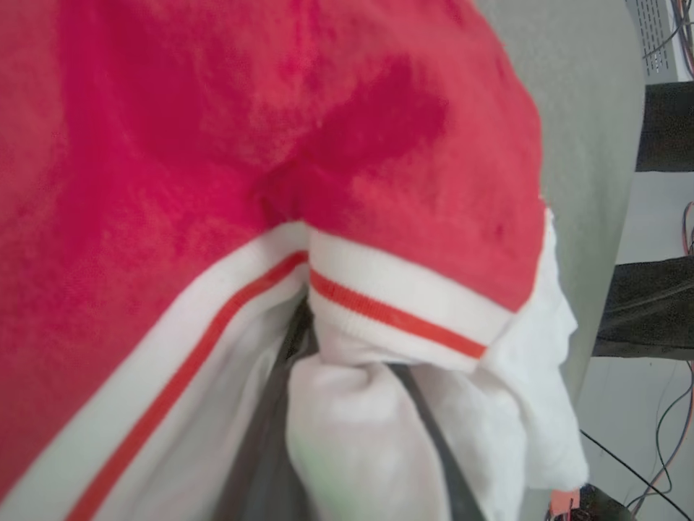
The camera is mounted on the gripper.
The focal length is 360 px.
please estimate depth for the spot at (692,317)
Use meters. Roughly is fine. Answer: Around 0.43 meters.
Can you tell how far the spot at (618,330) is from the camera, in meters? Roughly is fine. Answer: 0.49 meters from the camera.
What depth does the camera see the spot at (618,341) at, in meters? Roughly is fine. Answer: 0.50 meters from the camera.
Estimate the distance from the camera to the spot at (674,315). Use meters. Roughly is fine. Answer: The camera is 0.44 meters from the spot at (674,315).
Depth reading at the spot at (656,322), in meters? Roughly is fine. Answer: Around 0.46 meters.
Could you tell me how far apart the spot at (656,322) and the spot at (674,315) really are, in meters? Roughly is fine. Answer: The distance is about 0.02 meters.
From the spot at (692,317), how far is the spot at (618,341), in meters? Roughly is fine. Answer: I get 0.09 meters.
